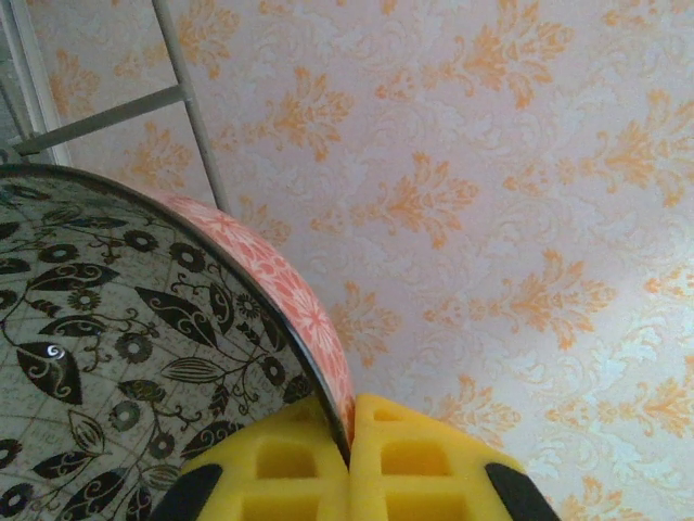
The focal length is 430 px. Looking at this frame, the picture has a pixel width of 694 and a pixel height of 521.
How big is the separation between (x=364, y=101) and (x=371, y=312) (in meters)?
0.13

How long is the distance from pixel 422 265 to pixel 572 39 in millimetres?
147

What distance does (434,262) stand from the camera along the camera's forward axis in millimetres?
264

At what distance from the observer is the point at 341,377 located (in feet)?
0.26

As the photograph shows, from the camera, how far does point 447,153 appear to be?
9.85 inches

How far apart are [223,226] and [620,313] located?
0.24 metres

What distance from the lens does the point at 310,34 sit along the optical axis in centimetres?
26.2

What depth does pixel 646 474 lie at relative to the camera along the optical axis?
0.25 meters

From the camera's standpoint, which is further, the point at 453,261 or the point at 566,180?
the point at 453,261

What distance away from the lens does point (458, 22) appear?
0.774 ft

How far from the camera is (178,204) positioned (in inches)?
2.91

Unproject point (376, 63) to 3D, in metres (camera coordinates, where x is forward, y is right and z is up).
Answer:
(0.253, 0.015, 0.116)

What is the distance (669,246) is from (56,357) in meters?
0.28

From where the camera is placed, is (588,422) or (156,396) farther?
(588,422)

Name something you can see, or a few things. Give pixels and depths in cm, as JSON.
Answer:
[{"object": "orange-patterned wallpaper", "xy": [521, 195], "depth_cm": 24.2}, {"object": "pink-sided bowl", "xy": [130, 326], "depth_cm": 12.4}]

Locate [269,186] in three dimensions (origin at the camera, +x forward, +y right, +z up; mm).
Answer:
(288, -56, 48)

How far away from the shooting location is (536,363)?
0.26 meters

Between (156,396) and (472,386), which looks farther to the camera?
(472,386)
